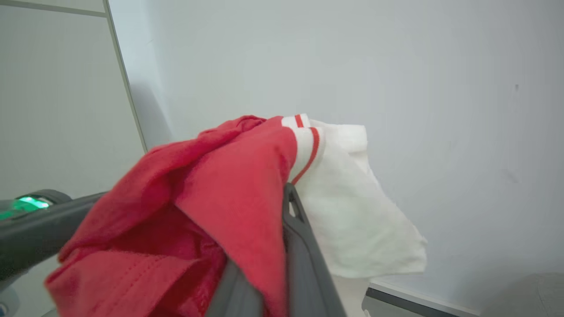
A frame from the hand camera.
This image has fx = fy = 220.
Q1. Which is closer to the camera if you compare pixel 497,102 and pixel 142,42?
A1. pixel 497,102

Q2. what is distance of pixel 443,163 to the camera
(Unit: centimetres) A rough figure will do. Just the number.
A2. 43

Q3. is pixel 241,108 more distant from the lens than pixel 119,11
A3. no

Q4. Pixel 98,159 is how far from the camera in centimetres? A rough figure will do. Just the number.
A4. 65

